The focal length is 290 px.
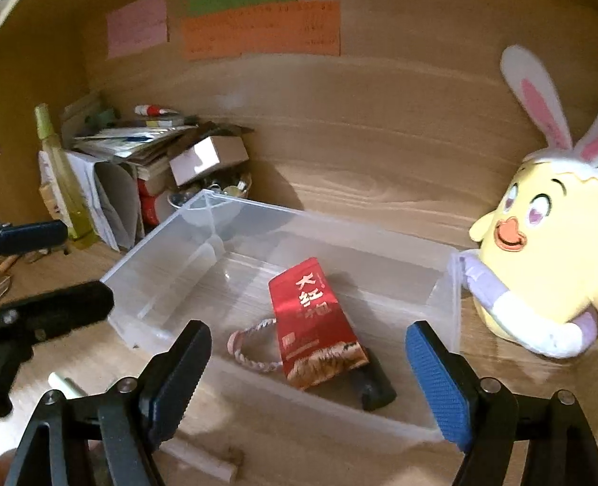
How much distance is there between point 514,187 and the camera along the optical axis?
0.207 m

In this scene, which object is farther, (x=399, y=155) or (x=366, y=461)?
(x=399, y=155)

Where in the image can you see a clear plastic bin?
[141, 281]

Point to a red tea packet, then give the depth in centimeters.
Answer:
(314, 329), 20.9 centimeters

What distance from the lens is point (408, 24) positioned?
0.713ft

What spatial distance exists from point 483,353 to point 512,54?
0.288 meters

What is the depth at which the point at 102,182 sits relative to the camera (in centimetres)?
28.1

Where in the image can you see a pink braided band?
[246,353]

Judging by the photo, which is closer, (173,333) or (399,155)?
(173,333)

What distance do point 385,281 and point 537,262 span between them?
0.486 ft

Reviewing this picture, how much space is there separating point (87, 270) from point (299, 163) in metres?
0.317

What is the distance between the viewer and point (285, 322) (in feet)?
0.767

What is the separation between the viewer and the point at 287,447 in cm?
17.2

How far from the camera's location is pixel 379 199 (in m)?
0.348

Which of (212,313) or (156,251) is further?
(212,313)

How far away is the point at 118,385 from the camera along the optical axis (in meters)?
0.066

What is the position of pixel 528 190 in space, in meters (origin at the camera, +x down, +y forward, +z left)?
(-0.044, 0.184, -0.188)

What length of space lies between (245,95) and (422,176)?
0.237 m

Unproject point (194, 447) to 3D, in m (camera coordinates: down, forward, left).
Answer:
(0.148, 0.165, 0.077)

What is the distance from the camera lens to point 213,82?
33.0 cm
